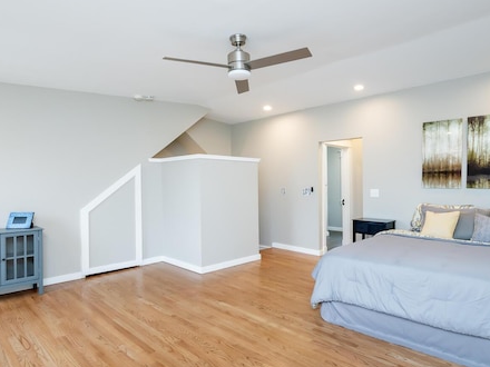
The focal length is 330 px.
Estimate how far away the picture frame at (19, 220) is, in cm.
423.0
